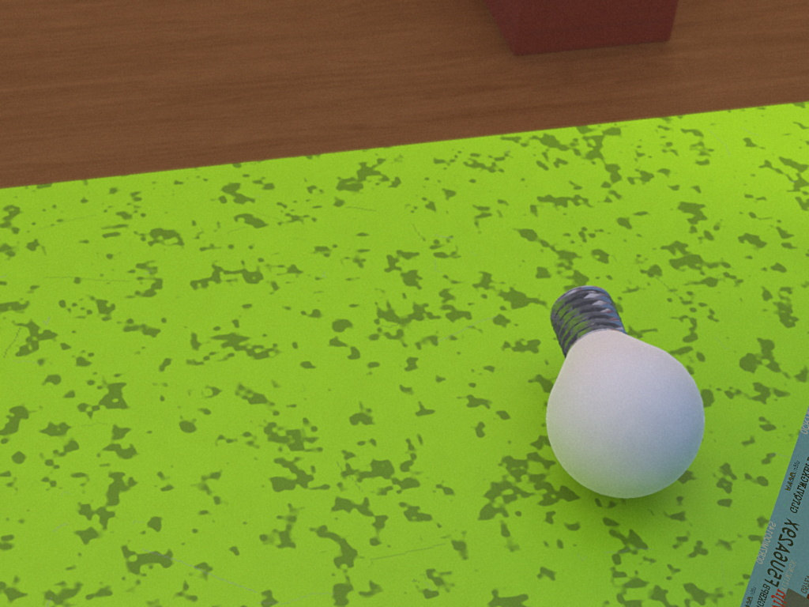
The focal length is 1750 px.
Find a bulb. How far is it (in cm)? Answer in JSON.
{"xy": [618, 402], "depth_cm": 61.1}
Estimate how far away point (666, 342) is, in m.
0.71
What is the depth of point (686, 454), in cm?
62.0
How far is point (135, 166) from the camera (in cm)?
208.3
